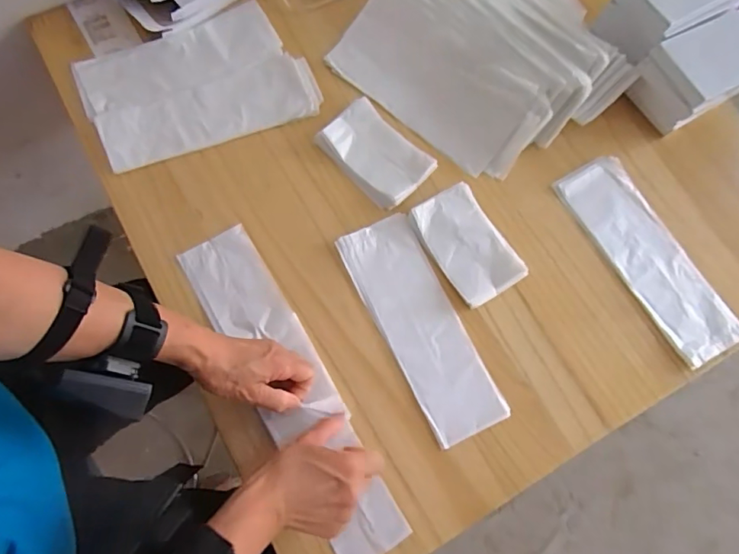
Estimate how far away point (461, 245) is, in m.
0.58
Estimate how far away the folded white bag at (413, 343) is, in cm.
56.1
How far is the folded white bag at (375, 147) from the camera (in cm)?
61.0
